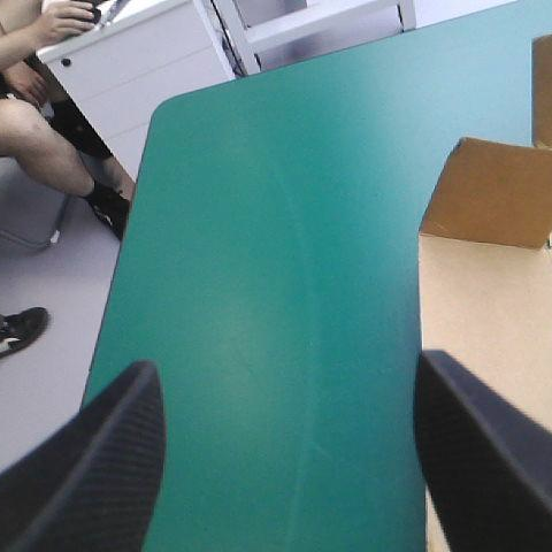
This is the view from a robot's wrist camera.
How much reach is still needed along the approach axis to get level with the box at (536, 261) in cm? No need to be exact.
28 cm ahead.

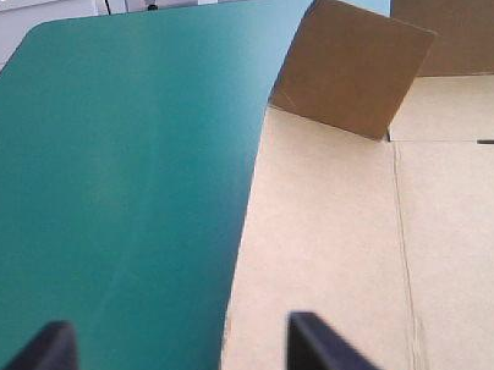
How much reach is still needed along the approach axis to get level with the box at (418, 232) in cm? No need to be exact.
24 cm ahead.

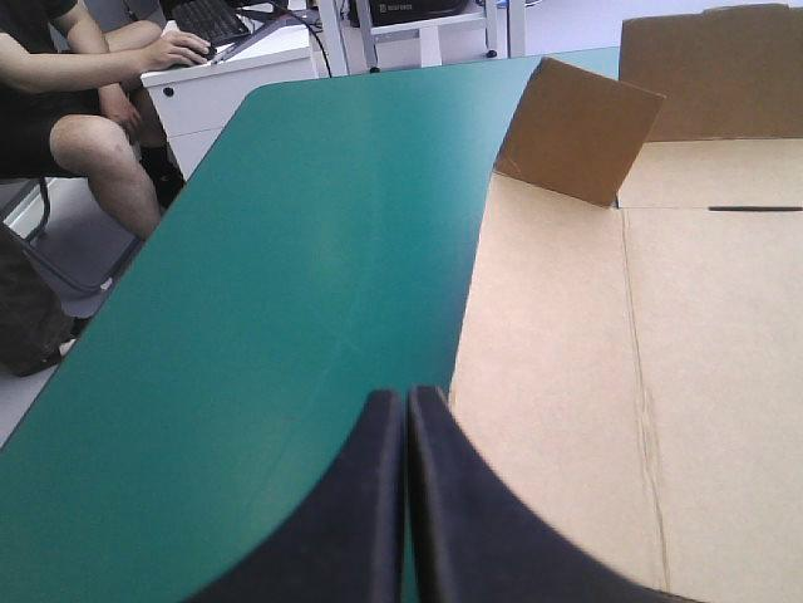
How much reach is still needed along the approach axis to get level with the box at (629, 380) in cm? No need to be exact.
19 cm ahead.

